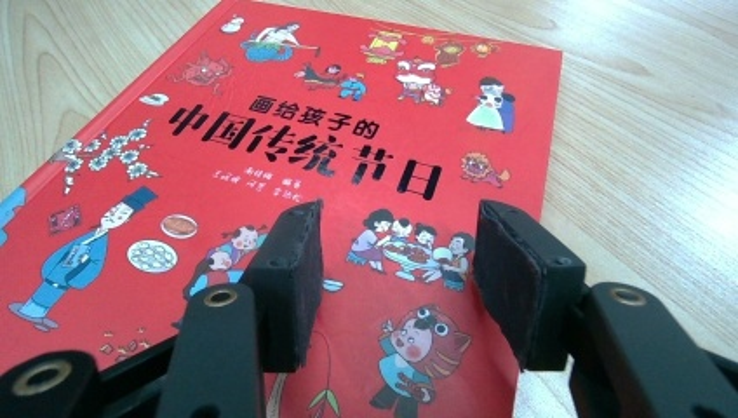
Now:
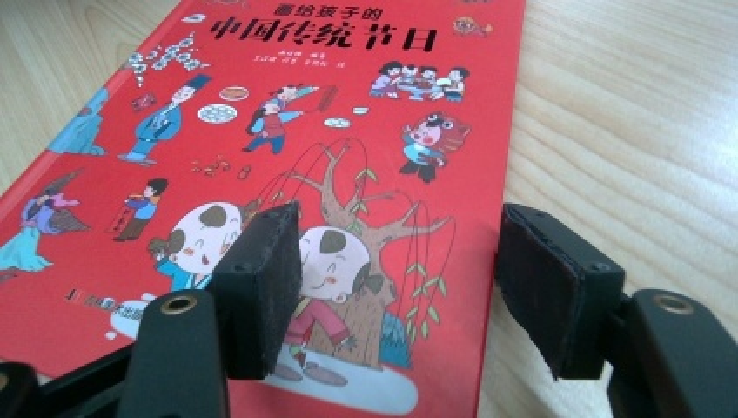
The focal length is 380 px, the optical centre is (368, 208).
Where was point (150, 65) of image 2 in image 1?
[87, 161]
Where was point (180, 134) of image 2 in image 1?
[98, 283]
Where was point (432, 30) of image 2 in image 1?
[436, 167]
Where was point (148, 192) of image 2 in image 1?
hidden
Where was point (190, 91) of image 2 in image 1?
[126, 212]
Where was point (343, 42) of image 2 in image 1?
[325, 167]
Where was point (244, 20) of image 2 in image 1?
[212, 112]
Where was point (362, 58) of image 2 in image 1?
[346, 197]
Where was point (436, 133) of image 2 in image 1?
[424, 340]
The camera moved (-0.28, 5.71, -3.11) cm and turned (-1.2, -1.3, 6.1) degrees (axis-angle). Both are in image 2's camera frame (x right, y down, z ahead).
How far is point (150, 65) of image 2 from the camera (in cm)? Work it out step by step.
Match in image 1: (87, 161)
Lens distortion: small
With the camera's turn undone = (87, 161) rotated by (1.2, 1.3, -6.1) degrees = (96, 183)
Disparity in y = 183 - 65 = 118 px
Pixels from centre = 183 - 208 = -25 px
Depth = (focal length × move down - pixels from centre × move ahead) / disparity = (380 × 5.71 - (-25) × (-3.11)) / 118 = (2169.8 - 77.75) / 118 = 2092.05 / 118 = 17.7 cm
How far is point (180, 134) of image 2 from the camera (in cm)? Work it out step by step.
Match in image 1: (98, 283)
Lens distortion: small
With the camera's turn undone = (98, 283) rotated by (1.2, 1.3, -6.1) degrees = (121, 301)
Disparity in y = 301 - 134 = 167 px
Pixels from centre = 301 - 208 = 93 px
Depth = (focal length × move down - pixels from centre × move ahead) / disparity = (380 × 5.71 - 93 × (-3.11)) / 167 = (2169.8 - (-289.23)) / 167 = 2459.03 / 167 = 14.7 cm
